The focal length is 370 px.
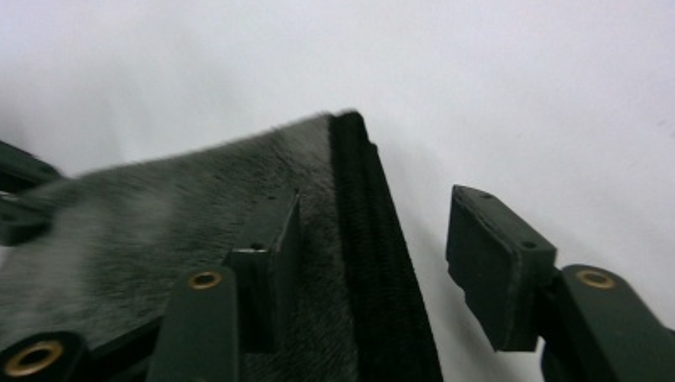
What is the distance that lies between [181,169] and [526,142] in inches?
5.55

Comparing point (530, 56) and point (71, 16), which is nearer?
point (530, 56)

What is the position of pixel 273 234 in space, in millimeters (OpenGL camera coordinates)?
(-14, -9, -79)

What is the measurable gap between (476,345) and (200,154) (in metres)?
0.129

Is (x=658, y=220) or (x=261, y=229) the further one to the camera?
(x=658, y=220)

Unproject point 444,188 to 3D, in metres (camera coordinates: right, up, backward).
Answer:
(0.041, 0.001, -0.140)

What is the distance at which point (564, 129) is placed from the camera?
14.4 cm

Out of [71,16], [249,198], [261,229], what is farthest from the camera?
[71,16]

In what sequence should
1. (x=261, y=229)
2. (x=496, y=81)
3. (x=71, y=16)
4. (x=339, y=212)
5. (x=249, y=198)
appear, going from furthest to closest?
(x=71, y=16) → (x=496, y=81) → (x=249, y=198) → (x=339, y=212) → (x=261, y=229)

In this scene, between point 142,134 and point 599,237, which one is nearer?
point 599,237

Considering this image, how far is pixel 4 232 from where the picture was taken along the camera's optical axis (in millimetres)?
124

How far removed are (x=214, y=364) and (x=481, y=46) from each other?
0.177 m

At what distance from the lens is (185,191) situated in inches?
5.75

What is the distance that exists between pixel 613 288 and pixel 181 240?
0.122 meters

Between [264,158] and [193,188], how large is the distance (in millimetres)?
30

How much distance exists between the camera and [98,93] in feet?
0.690

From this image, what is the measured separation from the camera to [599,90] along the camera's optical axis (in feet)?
0.492

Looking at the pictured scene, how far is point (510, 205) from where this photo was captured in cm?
13.2

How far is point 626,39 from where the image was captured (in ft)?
0.528

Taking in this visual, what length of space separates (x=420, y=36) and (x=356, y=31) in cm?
3.5

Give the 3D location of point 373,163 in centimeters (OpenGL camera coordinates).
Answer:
(1.2, 1.0, -12.8)

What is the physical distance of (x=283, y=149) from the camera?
14.7 cm

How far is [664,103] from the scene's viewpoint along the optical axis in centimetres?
14.1
